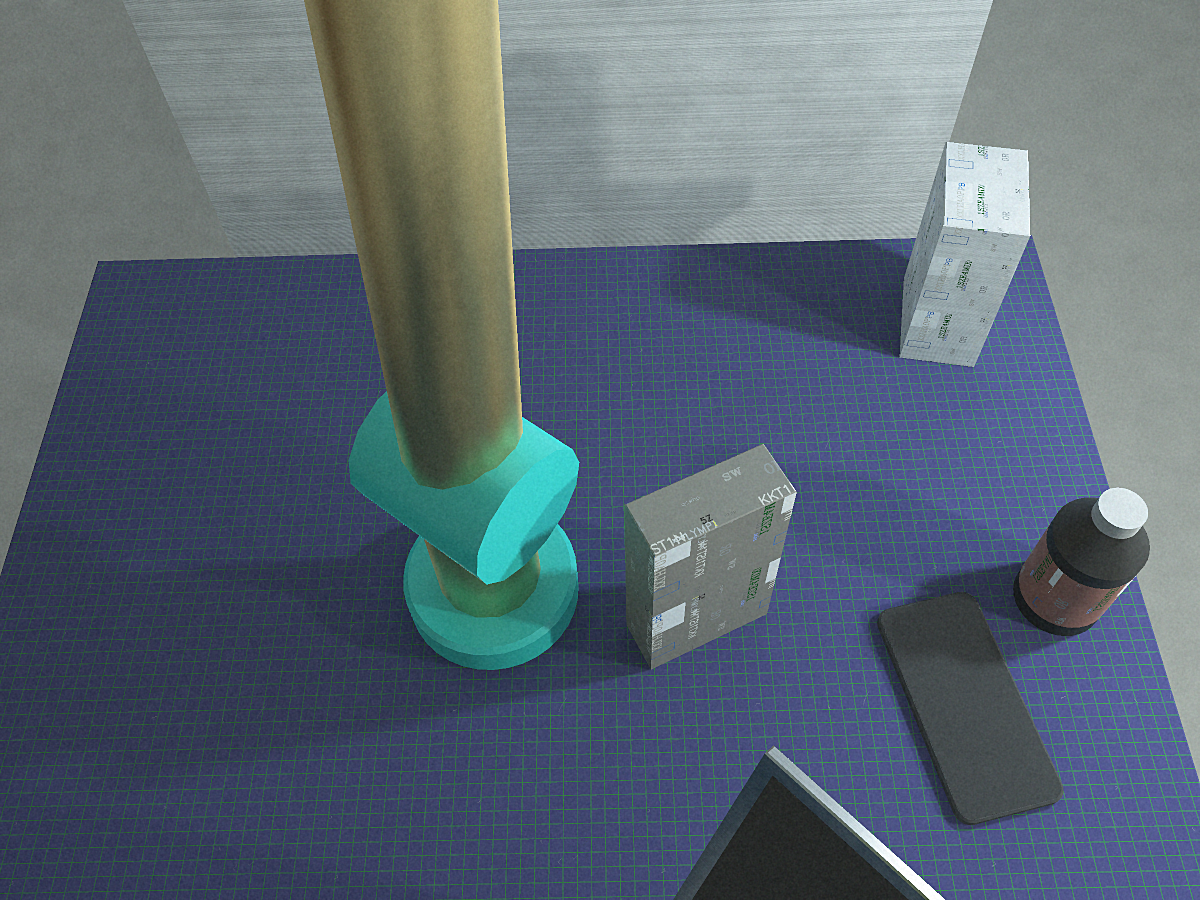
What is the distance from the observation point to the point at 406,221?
18.25 inches

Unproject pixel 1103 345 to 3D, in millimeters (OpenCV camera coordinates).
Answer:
(850, -176, 1860)

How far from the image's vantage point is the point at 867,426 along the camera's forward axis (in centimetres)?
88.7

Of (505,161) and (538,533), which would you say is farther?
(538,533)

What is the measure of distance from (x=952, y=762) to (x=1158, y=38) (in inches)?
82.58

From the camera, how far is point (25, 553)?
845 mm

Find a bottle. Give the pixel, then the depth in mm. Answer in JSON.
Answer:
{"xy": [1083, 562], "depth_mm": 712}

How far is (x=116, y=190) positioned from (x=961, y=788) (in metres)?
1.964

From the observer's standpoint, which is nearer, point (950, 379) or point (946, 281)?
point (946, 281)

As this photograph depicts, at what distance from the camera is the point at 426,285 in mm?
494

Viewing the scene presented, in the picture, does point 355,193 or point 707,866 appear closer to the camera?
point 355,193

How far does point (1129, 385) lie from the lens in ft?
5.953

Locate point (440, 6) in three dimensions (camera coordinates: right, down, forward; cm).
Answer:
(-5.6, -15.7, 39.0)

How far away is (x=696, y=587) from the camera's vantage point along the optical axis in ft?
2.293

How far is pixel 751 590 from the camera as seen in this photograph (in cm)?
74.8

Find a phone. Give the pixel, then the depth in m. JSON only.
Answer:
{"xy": [968, 709], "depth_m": 0.751}

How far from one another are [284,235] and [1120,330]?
4.516 feet

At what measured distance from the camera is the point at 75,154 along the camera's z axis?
218.3 cm

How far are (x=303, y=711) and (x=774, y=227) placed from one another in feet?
2.865
